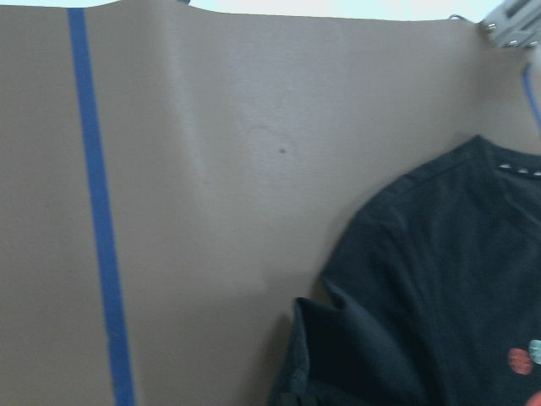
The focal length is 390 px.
Pixel column 186, row 304: less than 35 centimetres from camera? Yes.
Measure the straight-line distance from pixel column 318, row 204 to pixel column 13, row 49. Use centimeters. Write numbers in words. Twenty-five centimetres.
Estimate the distance between the camera and pixel column 318, row 204. Use centimeters. Write numbers in words. Thirty-three centimetres.
pixel column 8, row 232 further from lens than pixel column 107, row 117 No.
From the camera's point of view, is pixel column 62, row 371 or pixel column 13, row 49 farther away? Pixel column 13, row 49.
